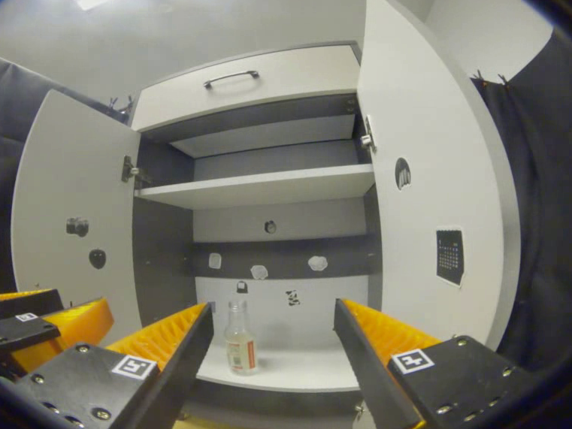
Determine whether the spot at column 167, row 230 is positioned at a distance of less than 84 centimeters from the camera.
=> yes
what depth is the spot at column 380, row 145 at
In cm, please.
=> Its depth is about 30.4 centimeters.
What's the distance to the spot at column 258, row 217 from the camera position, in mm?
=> 705 millimeters.
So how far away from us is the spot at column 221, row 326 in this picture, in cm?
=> 68.6 centimeters, roughly.
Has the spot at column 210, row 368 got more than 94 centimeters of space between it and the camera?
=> no
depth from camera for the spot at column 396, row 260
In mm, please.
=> Maybe 285 millimeters.
